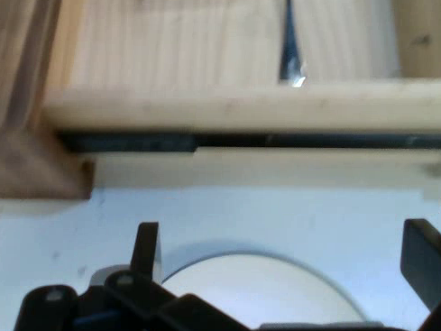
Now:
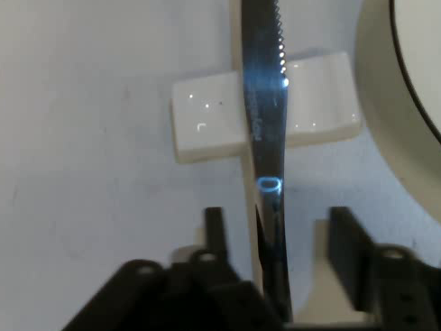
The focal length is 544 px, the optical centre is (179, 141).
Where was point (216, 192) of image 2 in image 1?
out of view
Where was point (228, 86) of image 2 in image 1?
out of view
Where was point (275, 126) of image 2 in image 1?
out of view
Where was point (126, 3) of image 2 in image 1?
out of view
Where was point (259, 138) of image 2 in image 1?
out of view
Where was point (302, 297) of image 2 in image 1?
out of view
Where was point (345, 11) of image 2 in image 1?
out of view
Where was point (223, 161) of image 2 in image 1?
out of view
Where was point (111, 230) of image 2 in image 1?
out of view
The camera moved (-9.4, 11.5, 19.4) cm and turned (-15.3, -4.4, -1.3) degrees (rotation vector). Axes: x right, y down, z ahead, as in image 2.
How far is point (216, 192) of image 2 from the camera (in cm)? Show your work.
Same point in image 1: out of view, so can't triangulate
Estimated depth ≈ 23.2 cm
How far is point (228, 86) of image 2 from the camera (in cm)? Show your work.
Same point in image 1: out of view, so can't triangulate
Estimated depth ≈ 22.5 cm
